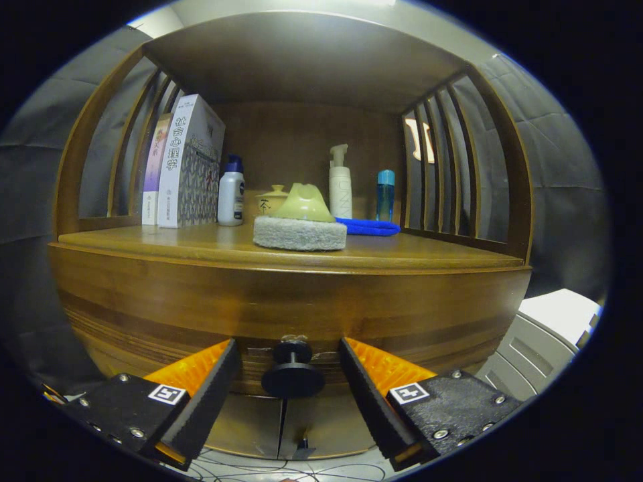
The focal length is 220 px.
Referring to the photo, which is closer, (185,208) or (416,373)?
(416,373)

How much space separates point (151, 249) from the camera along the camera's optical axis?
0.416ft

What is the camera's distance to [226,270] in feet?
0.429

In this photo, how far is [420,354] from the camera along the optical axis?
0.164m

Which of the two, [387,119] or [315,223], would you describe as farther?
[387,119]

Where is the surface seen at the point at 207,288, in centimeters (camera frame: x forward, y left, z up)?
(13.0, 7.6, -3.6)

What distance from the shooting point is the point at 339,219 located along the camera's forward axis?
0.343 meters

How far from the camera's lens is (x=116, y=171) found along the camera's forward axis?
0.196 metres

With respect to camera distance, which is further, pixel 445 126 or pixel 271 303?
pixel 445 126

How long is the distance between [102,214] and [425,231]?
0.562m

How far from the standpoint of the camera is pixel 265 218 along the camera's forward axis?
0.165 m

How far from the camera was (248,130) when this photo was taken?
1.474ft

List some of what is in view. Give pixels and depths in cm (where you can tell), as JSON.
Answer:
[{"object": "white box", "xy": [544, 335]}, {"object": "round black knob", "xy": [293, 371], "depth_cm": 10.2}, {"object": "yellow-green handle", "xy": [307, 207], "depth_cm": 16.9}, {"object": "pump bottle", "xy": [340, 184], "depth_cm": 41.0}, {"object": "small jar", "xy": [272, 199], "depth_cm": 35.7}, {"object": "white bottle", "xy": [231, 192], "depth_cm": 33.1}]

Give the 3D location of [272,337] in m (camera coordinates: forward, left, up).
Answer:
(0.139, 0.033, -0.079)

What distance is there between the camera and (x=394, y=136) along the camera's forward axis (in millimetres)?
502

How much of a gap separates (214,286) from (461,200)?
0.381 meters

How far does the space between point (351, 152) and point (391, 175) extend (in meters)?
0.147

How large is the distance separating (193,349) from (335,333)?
0.374 ft
